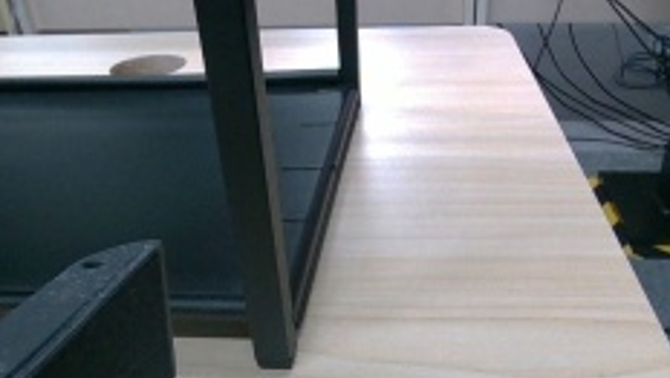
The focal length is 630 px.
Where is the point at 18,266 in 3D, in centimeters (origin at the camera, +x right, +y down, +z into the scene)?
(-8.0, 2.0, 16.4)

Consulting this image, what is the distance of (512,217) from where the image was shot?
0.186m

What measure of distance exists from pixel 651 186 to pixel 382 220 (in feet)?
4.401

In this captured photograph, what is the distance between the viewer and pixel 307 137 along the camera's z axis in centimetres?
21.5

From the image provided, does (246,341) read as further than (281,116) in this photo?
No

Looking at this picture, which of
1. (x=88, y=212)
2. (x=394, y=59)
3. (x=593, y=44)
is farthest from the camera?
(x=593, y=44)

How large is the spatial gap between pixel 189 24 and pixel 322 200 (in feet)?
5.129

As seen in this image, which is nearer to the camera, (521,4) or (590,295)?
(590,295)

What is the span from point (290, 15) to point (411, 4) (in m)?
0.296

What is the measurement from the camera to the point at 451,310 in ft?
0.490

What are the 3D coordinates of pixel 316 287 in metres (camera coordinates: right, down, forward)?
(-0.005, 0.025, 0.160)

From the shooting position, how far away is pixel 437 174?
213 millimetres

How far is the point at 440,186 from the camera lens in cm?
20.6

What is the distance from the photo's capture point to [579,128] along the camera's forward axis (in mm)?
1574

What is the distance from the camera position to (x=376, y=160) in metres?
0.226

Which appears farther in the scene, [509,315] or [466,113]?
[466,113]

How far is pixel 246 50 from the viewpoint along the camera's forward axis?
0.098 meters

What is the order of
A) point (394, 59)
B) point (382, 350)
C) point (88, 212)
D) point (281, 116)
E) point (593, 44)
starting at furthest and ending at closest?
point (593, 44)
point (394, 59)
point (281, 116)
point (88, 212)
point (382, 350)

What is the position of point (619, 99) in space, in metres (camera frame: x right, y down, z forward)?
(0.723, -0.228, 1.560)

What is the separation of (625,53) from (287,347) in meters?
1.599

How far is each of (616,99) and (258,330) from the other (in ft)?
5.343

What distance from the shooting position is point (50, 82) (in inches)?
11.21

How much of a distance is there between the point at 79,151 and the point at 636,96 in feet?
5.213
